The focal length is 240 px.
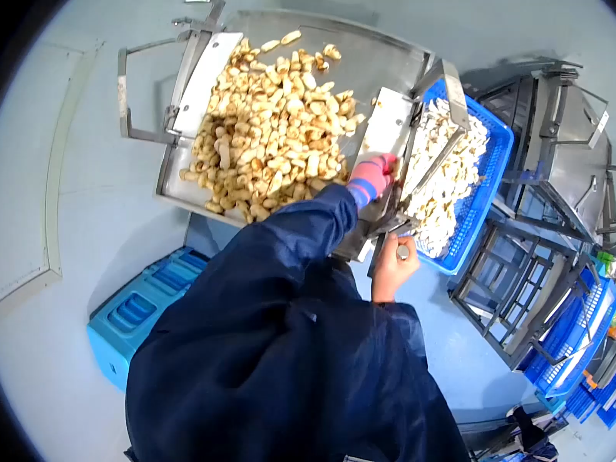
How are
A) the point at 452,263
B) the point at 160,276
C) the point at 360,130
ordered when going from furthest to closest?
the point at 160,276 → the point at 452,263 → the point at 360,130

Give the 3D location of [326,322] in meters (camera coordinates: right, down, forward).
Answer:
(0.016, 0.087, 0.212)

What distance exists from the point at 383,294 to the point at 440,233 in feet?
1.619

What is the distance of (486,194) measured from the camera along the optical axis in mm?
633

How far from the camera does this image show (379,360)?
202mm

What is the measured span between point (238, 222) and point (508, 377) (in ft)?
8.932

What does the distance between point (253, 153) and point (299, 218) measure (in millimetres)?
194

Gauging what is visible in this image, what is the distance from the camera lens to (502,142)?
614 mm

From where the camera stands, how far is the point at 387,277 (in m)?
0.347

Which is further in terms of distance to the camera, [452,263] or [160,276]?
[160,276]

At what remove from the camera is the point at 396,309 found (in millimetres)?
346

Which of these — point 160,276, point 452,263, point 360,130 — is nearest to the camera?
point 360,130

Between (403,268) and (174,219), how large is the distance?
121.6cm

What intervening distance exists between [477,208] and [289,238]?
0.694 meters

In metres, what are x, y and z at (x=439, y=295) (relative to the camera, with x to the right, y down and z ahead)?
(0.827, 0.404, 1.302)

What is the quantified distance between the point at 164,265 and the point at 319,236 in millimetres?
1046

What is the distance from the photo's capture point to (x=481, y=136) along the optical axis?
25.23 inches

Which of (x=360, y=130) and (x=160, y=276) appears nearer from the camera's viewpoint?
(x=360, y=130)

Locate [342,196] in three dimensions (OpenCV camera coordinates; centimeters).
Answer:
(5.4, -5.4, 36.9)

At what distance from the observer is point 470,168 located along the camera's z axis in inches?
25.79

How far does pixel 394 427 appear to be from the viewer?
0.144 metres

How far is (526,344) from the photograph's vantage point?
572 millimetres
